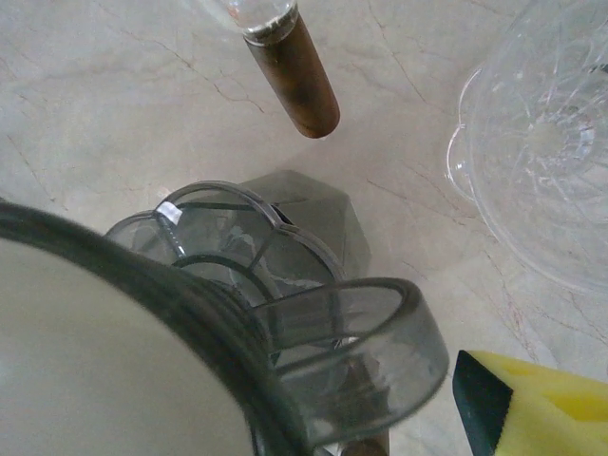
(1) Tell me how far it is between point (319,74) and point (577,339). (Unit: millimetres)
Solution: Estimated: 193 mm.
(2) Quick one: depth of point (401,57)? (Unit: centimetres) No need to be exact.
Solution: Estimated at 19 cm.
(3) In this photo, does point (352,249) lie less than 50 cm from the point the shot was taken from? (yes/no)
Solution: yes
